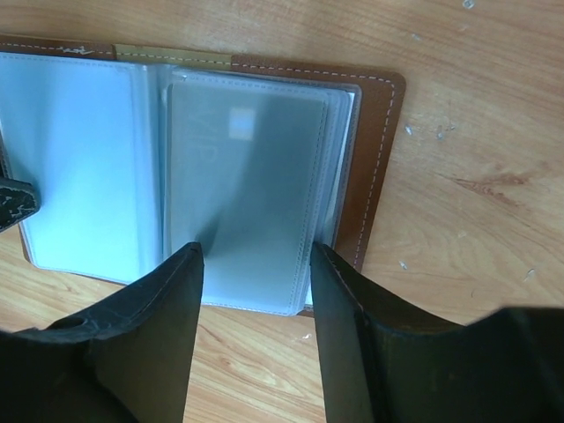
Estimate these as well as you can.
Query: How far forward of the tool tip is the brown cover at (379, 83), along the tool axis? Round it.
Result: 0.03 m along the approach axis.
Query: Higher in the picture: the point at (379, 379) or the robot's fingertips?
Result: The robot's fingertips are higher in the picture.
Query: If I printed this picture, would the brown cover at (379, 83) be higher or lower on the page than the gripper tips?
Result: The brown cover at (379, 83) is higher in the picture.
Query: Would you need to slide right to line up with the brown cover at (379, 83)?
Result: Yep
